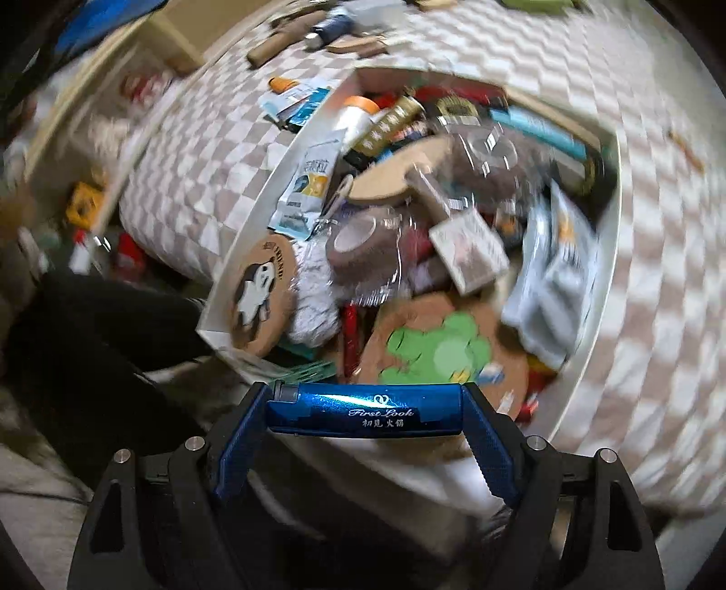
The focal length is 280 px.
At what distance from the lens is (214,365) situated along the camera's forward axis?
17.73 inches

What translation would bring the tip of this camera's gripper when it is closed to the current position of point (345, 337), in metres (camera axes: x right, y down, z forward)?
(-0.015, -0.019, 0.063)

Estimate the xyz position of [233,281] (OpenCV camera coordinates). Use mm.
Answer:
(-115, -27, 223)

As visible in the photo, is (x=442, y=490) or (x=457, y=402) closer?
(x=457, y=402)

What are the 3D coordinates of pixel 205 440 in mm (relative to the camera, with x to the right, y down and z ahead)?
(-50, 40, 71)

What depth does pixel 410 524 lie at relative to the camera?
13.42 inches

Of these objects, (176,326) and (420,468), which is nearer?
(420,468)

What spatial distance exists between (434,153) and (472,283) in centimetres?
9.7

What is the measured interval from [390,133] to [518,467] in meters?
0.231

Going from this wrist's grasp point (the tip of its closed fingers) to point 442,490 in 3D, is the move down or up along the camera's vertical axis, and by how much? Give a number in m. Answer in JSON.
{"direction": "down", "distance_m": 0.076}

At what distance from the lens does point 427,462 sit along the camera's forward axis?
13.8 cm

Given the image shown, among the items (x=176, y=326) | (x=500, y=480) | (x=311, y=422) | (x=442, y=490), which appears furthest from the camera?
(x=176, y=326)

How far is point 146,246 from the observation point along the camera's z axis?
36.6 cm

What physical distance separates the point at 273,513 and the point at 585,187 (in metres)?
0.467

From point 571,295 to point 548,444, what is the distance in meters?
0.087

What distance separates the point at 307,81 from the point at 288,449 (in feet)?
1.930

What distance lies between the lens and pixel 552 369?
0.144 metres

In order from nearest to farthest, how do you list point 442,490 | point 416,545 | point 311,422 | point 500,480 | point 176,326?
point 500,480 < point 311,422 < point 442,490 < point 176,326 < point 416,545

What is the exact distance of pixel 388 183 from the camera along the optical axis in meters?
0.174

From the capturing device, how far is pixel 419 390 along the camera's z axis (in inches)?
4.11

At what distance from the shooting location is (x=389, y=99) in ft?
0.676

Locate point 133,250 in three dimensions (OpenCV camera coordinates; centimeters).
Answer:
(-47.8, -12.8, 41.8)

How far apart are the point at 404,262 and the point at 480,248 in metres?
0.043

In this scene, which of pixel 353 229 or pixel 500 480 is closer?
pixel 500 480

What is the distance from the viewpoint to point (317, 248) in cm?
19.2

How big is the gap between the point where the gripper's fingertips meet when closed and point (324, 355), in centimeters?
8.5

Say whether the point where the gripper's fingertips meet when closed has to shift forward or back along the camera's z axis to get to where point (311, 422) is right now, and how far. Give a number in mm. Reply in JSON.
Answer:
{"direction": "back", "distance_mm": 26}
